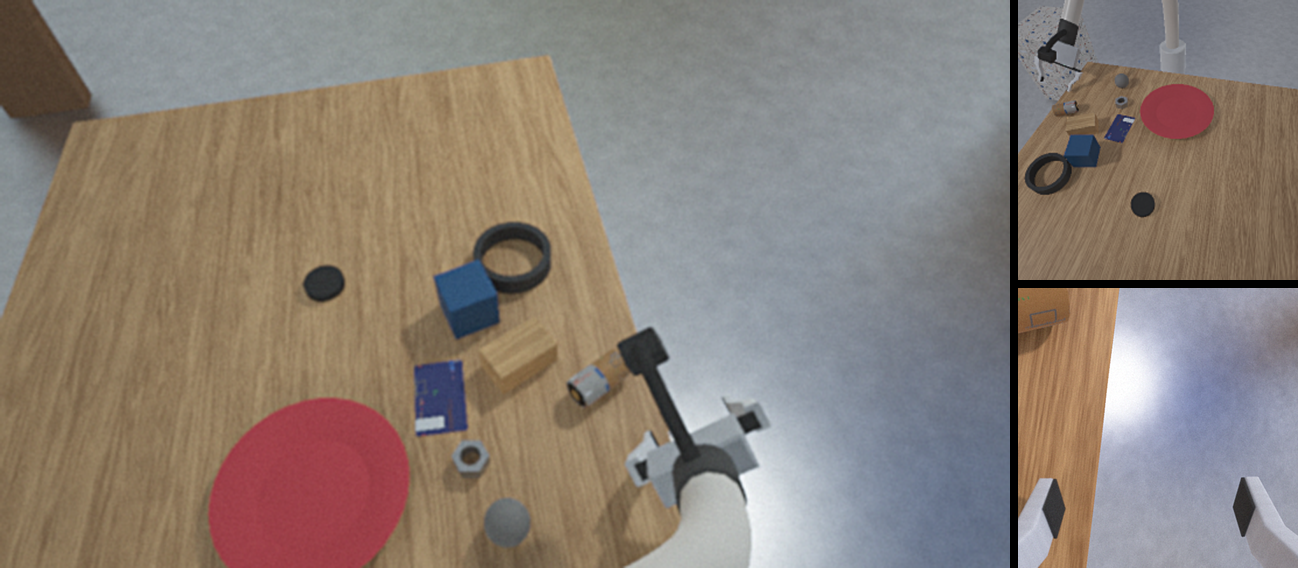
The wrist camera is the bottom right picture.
Which of these two is further from the camera: the spot at [1090, 555], the spot at [1231, 382]? Answer: spot at [1231, 382]
Which of these two is further from the camera: the spot at [1100, 499], the spot at [1038, 420]? Answer: spot at [1100, 499]
Which of these two is further from the camera: the spot at [1154, 506], the spot at [1105, 302]? Answer: spot at [1154, 506]
Estimate depth: the spot at [1119, 339]. Use centimetres. Number only. Answer: 100.5
What is the distance between the spot at [1105, 302] and the spot at [1090, 555], measured point to point in centimetres? Number only. Answer: 95.0
